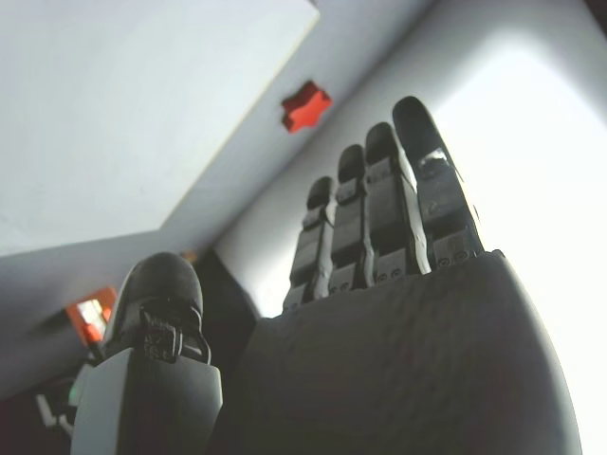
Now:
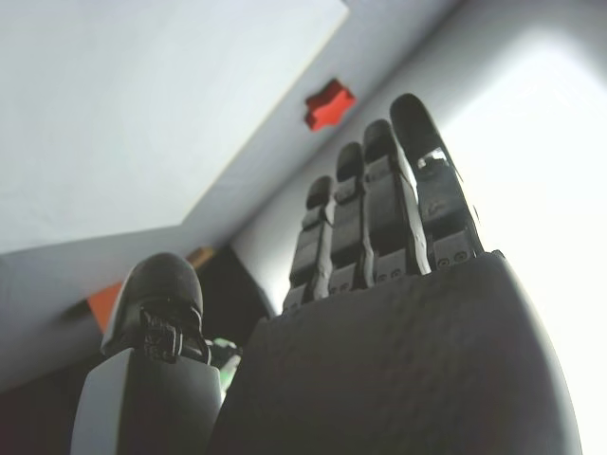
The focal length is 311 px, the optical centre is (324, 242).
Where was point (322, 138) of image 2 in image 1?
[302, 140]
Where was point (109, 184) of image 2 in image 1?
[82, 190]
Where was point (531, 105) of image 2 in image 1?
[503, 104]
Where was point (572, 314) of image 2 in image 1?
[549, 306]
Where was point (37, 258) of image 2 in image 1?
[10, 267]
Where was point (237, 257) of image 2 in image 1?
[221, 261]
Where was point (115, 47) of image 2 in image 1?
[80, 52]
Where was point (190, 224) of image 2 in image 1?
[169, 228]
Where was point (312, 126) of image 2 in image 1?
[290, 128]
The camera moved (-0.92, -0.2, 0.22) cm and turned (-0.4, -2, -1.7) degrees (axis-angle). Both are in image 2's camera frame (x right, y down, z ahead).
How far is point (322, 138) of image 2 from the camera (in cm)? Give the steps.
Match in image 1: (302, 140)
Lens distortion: small
With the camera's turn undone = (302, 140) rotated by (0.4, 2, 1.7) degrees = (316, 137)
Parallax in x = 316 − 322 = -6 px, too small to triangulate
Depth ≈ 45.3 cm
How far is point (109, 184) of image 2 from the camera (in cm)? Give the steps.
Match in image 1: (82, 190)
Lens distortion: small
With the camera's turn undone = (82, 190) rotated by (0.4, 2, 1.7) degrees = (100, 182)
Parallax in x = 100 − 109 = -9 px, too small to triangulate
Depth ≈ 25.4 cm
